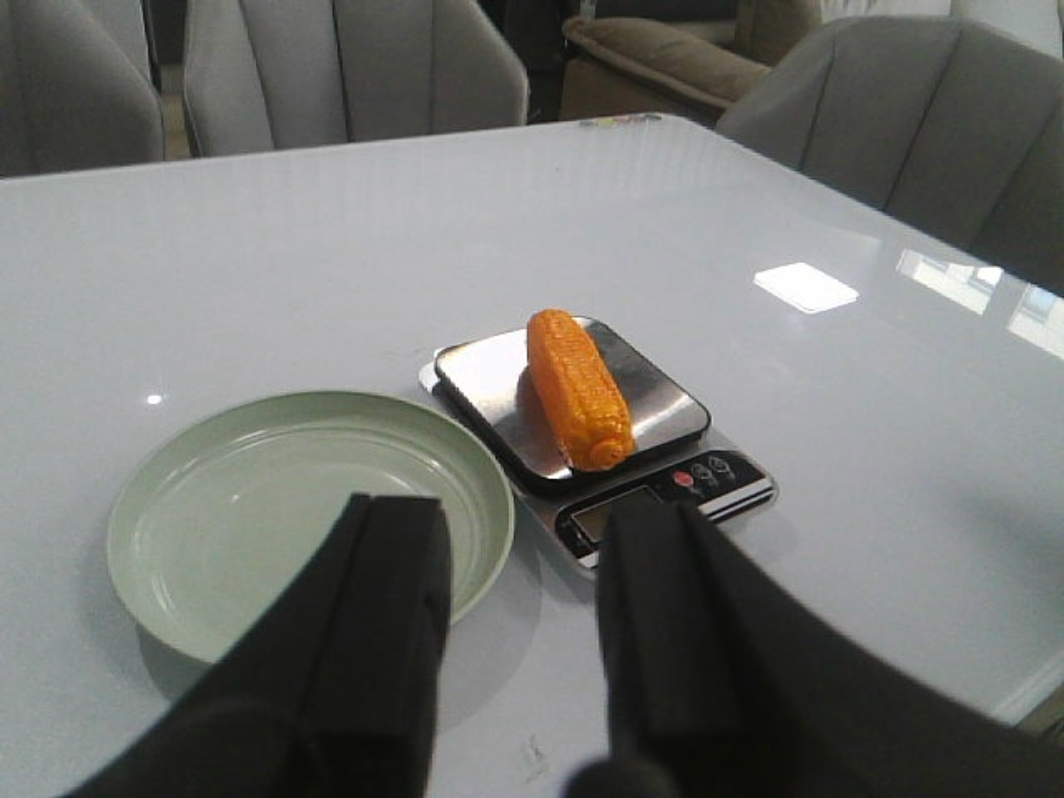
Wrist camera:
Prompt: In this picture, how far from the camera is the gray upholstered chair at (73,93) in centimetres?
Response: 94.1 cm.

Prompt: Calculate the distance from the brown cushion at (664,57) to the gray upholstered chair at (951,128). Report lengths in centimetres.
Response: 79.2 cm.

